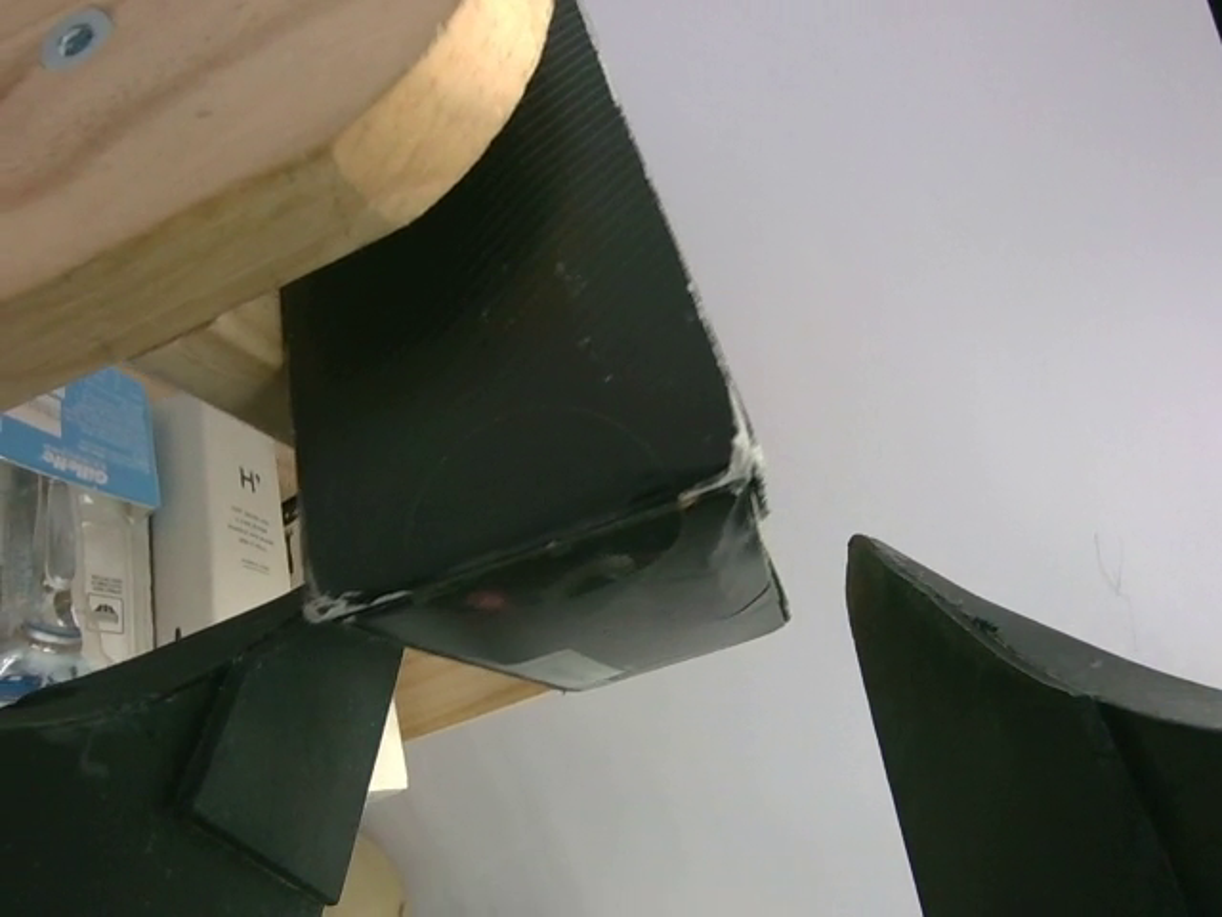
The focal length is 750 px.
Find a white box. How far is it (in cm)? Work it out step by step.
Pixel: (218, 530)
Endpoints: (152, 521), (280, 513)
Apparent span = √((280 - 152)² + (521 - 513)²) = 128 px
Physical span ≈ 6.0 cm
Depth = focal length × physical span / apparent span = 750 × 6.0 / 128 = 35.2 cm
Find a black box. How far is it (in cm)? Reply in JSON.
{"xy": [531, 501], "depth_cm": 8.4}
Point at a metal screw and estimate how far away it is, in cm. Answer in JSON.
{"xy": [83, 33], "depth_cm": 9.2}
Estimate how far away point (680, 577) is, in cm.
10.2
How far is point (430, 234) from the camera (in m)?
0.099
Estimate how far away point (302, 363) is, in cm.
9.9
